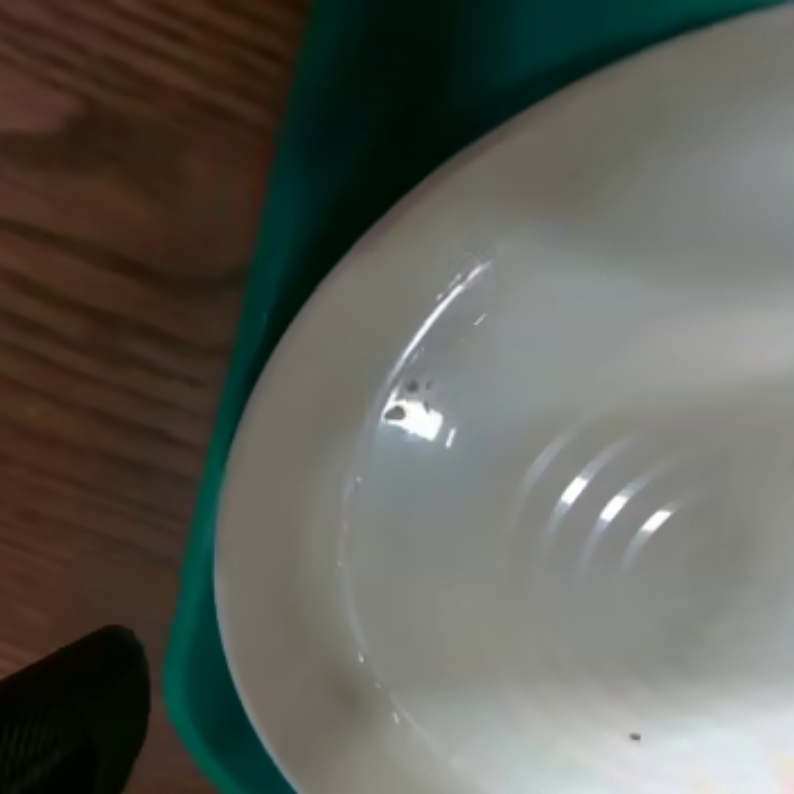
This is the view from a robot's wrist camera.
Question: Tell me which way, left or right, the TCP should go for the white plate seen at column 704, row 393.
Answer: right

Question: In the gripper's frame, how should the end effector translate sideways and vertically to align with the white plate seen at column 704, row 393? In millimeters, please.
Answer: right: 33, then up: 24

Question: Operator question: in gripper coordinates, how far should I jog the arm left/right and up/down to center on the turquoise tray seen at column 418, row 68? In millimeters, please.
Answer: left: 10, then up: 70

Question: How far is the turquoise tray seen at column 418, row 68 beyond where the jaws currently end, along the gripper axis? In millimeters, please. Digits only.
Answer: 35

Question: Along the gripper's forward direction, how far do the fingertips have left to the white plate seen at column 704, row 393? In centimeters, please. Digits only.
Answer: 3.3

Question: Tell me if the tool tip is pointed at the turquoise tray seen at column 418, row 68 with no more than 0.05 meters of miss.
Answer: no

